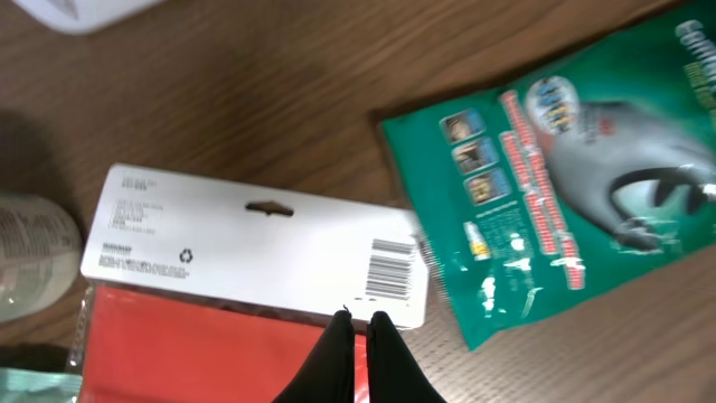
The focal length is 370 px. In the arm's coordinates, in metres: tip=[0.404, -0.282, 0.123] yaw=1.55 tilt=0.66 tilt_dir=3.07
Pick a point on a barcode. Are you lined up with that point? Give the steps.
Barcode: at (393, 270)
Where the gripper would land if lowered vertically: (353, 301)
Error right in the image ≈ 0.024 m
Error up in the image ≈ 0.018 m
Image right, in the arm's axes = (cos(yaw), sin(yaw)) = (cos(1.55), sin(1.55)) = (0.021, 1.000)
Image up, in the arm's axes = (-sin(yaw), cos(yaw)) = (-1.000, 0.021)
Move = error right * image right + error up * image up = 0.024 * (0.021, 1.000) + 0.018 * (-1.000, 0.021) = (-0.017, 0.024) m
Goal = tip + move = (0.404, -0.282) + (-0.017, 0.024) = (0.387, -0.258) m
Length of the move = sqrt((-0.017)^2 + 0.024^2) = 0.029 m
Lined up (within 0.02 m)? 0.029 >= 0.02, so no
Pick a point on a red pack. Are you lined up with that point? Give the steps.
Red pack: at (201, 343)
Where the gripper would land if lowered vertically: (353, 301)
Error right in the image ≈ -0.084 m
Error up in the image ≈ -0.023 m
Image right, in the arm's axes = (cos(yaw), sin(yaw)) = (cos(1.55), sin(1.55)) = (0.021, 1.000)
Image up, in the arm's axes = (-sin(yaw), cos(yaw)) = (-1.000, 0.021)
Move = error right * image right + error up * image up = -0.084 * (0.021, 1.000) + (-0.023) * (-1.000, 0.021) = (0.021, -0.084) m
Goal = tip + move = (0.404, -0.282) + (0.021, -0.084) = (0.425, -0.366) m
Length of the move = sqrt(0.021^2 + (-0.084)^2) = 0.087 m
Lined up (within 0.02 m)? 0.087 >= 0.02, so no
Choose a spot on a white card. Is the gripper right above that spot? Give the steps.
White card: at (247, 242)
Where the gripper would land if lowered vertically: (353, 301)
Error right in the image ≈ -0.064 m
Error up in the image ≈ 0.034 m
Image right, in the arm's axes = (cos(yaw), sin(yaw)) = (cos(1.55), sin(1.55)) = (0.021, 1.000)
Image up, in the arm's axes = (-sin(yaw), cos(yaw)) = (-1.000, 0.021)
Move = error right * image right + error up * image up = -0.064 * (0.021, 1.000) + 0.034 * (-1.000, 0.021) = (-0.035, -0.063) m
Goal = tip + move = (0.404, -0.282) + (-0.035, -0.063) = (0.369, -0.345) m
Length of the move = sqrt((-0.035)^2 + (-0.063)^2) = 0.072 m
Lined up (within 0.02 m)? 0.072 >= 0.02, so no
